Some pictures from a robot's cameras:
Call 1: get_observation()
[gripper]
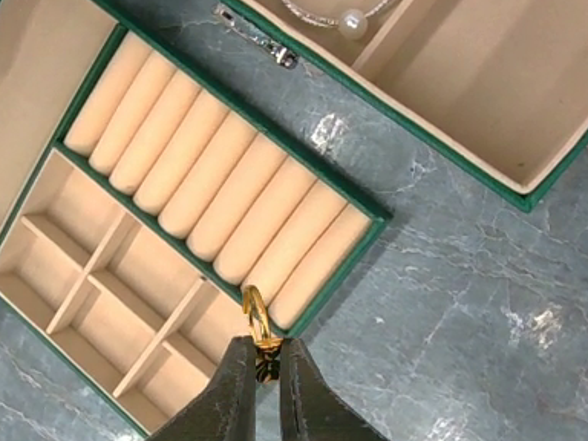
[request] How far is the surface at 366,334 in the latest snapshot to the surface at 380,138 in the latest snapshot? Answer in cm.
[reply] 8.7 centimeters
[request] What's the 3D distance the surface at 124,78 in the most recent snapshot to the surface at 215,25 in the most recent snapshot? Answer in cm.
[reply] 4.8 centimeters
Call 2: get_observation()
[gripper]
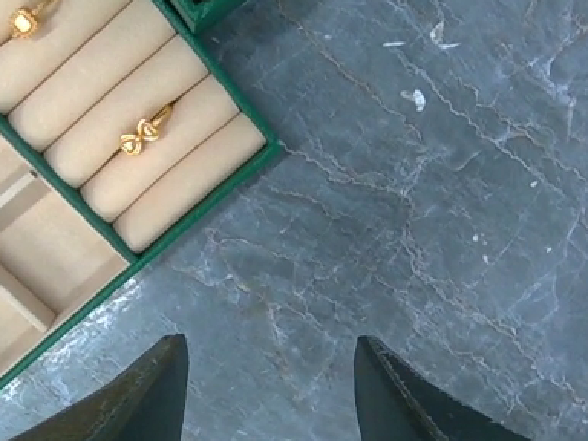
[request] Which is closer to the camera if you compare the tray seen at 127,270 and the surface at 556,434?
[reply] the tray seen at 127,270
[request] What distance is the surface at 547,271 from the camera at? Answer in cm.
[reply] 26.6 centimeters
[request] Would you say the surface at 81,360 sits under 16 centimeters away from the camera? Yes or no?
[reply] no
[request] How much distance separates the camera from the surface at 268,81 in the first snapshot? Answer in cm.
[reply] 27.5 centimeters
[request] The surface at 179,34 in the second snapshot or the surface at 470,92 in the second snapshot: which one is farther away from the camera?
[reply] the surface at 470,92 in the second snapshot
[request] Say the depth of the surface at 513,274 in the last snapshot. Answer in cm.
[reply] 26.4 centimeters
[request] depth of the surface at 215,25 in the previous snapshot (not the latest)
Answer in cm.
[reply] 28.2 centimeters
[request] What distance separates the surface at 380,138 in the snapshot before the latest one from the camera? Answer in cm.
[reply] 26.2 centimeters
